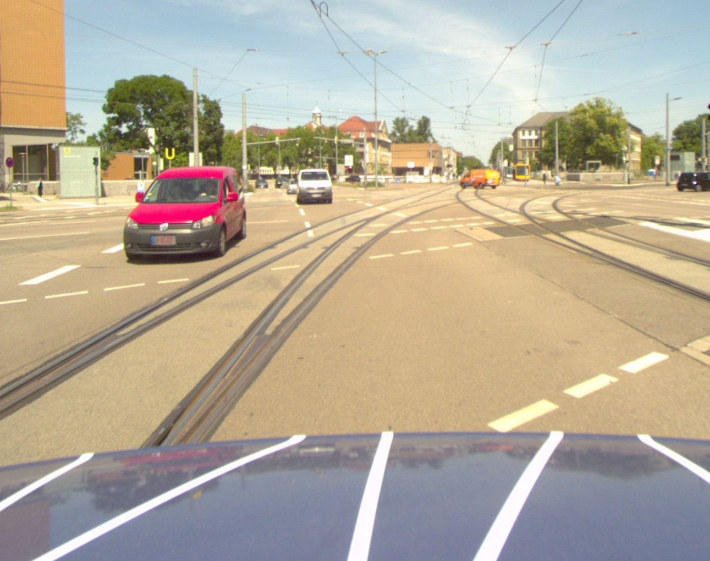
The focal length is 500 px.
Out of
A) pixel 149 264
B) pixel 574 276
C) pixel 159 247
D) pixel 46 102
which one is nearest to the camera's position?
pixel 574 276

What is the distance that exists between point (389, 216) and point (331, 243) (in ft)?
24.4

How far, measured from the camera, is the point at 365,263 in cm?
974

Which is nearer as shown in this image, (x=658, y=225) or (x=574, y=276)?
(x=574, y=276)

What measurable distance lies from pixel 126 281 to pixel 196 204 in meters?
3.88

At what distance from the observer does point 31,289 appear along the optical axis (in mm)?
8388

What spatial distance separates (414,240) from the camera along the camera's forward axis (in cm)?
1252

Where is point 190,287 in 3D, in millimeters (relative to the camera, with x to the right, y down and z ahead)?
(-2541, 47, 8188)

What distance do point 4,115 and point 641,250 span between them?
221 ft

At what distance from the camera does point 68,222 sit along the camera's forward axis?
777 inches

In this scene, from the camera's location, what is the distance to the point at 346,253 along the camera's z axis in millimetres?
11060

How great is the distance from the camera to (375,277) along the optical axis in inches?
329

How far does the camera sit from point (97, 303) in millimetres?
7300

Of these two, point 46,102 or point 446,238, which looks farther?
point 46,102

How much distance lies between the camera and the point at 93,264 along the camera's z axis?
10.3 meters

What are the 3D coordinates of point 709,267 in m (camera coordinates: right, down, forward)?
(6.07, -0.22, 8.25)

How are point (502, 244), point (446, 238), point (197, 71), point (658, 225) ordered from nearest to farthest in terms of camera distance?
1. point (502, 244)
2. point (446, 238)
3. point (658, 225)
4. point (197, 71)

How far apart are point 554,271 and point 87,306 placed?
6.95 metres

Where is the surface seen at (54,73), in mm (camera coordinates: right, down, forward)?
(-35617, -24684, 58487)

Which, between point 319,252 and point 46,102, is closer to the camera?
point 319,252

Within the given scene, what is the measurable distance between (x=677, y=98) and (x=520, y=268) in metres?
47.9

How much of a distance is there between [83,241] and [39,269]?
3.93 meters

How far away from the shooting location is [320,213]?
2137 cm
